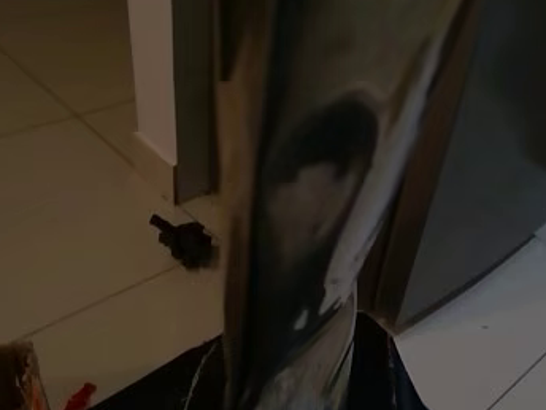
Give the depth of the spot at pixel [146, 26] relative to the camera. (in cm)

Looks like 105.1 cm.

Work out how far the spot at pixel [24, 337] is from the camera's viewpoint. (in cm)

About 92.4 cm.

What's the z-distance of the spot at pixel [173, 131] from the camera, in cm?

Looks like 109.8 cm.

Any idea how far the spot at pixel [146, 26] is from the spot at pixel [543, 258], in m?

About 0.777 m, straight-line.

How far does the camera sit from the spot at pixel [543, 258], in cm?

Roughly 109.2 cm from the viewpoint.

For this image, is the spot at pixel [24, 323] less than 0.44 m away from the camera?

No

